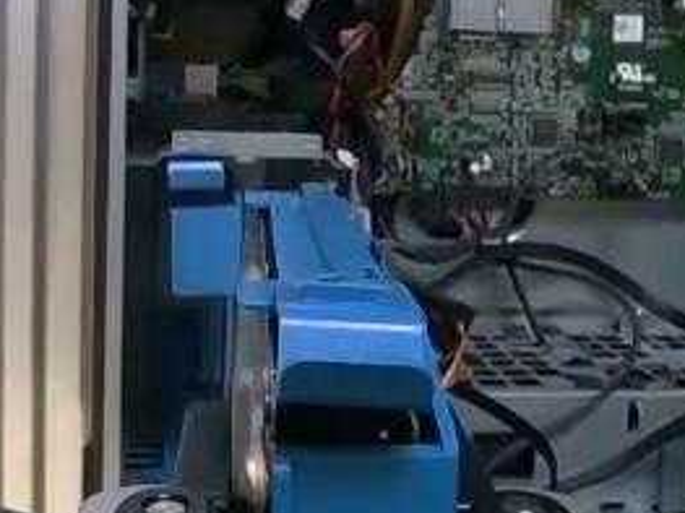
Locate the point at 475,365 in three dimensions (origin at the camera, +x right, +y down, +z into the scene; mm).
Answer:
(52, 43, 422)

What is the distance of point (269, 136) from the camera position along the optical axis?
0.302 metres

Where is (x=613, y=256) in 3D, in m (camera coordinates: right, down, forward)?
(0.122, -0.001, 0.483)

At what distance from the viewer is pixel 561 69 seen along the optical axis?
1.483 feet

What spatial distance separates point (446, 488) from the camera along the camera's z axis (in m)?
0.121

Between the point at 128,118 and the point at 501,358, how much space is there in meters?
0.197

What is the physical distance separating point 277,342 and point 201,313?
218 mm

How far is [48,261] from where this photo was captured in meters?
0.459

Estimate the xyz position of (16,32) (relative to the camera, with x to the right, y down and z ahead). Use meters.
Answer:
(-0.143, -0.098, 0.436)

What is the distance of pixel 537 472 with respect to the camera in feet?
1.284

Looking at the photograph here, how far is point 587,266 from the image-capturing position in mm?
472

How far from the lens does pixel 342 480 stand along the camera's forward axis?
0.395 feet

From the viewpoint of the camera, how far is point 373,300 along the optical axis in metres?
0.133

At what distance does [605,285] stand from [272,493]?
1.254ft

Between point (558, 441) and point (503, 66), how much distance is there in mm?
159

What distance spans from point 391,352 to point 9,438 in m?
0.391

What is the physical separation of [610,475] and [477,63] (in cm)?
17.4

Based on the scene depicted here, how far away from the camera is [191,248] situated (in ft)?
0.990
